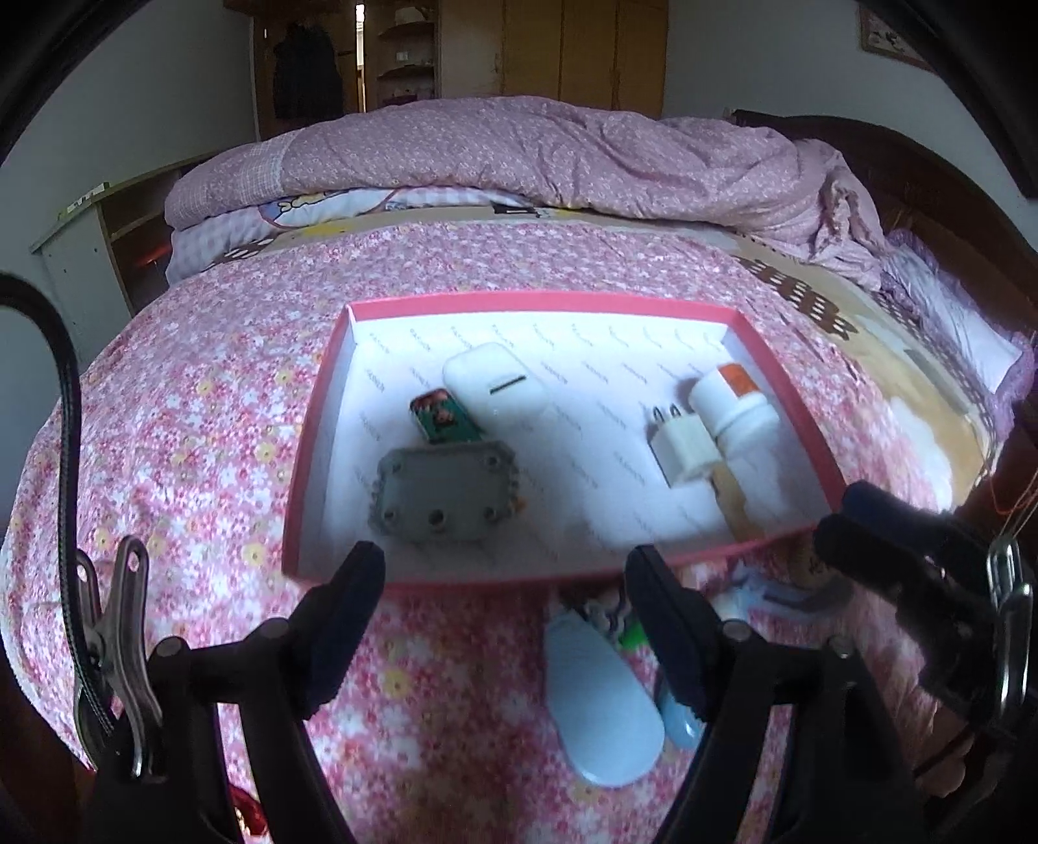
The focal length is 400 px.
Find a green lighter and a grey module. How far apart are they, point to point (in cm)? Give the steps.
Green lighter: pixel (442, 415), depth ≈ 19.9 cm
Grey module: pixel (445, 491), depth ≈ 17.1 cm
Offset in the image plane ≈ 3.6 cm
Depth offset = 19.9 - 17.1 = 2.8 cm
Total distance = sqrt(offset in the image plane^2 + depth offset^2) = sqrt(3.6^2 + 2.8^2) = 4.6 cm
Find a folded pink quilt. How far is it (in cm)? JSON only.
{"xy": [552, 156], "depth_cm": 58.4}
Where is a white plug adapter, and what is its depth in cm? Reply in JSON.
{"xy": [680, 448], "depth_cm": 18.1}
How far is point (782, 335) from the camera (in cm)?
32.4
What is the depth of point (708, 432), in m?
0.19
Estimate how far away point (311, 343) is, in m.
0.25
